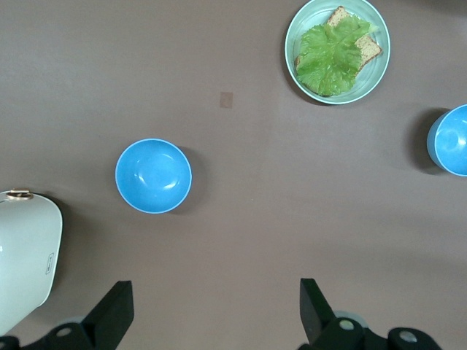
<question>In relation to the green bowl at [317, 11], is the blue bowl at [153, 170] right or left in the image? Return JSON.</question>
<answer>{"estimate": "left"}</answer>
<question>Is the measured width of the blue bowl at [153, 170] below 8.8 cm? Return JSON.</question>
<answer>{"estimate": false}</answer>
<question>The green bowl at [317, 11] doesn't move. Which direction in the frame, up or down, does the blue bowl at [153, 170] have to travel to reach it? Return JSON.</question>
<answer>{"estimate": "up"}</answer>
